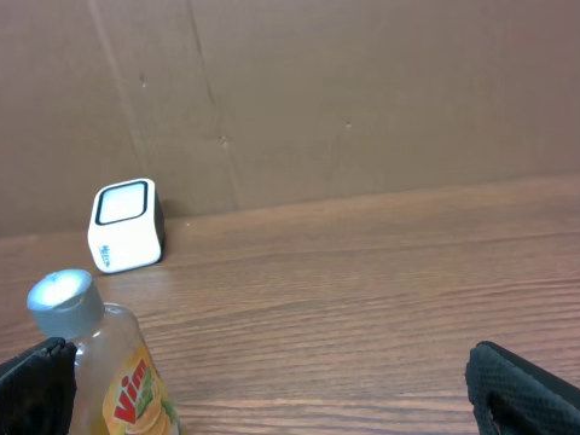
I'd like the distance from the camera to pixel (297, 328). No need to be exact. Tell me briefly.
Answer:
Around 37cm.
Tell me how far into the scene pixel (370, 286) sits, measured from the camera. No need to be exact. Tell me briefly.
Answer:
Close to 41cm.
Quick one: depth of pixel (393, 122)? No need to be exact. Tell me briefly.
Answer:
Close to 57cm.
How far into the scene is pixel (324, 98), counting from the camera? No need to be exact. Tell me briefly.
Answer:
The camera is 57cm from pixel (324, 98).
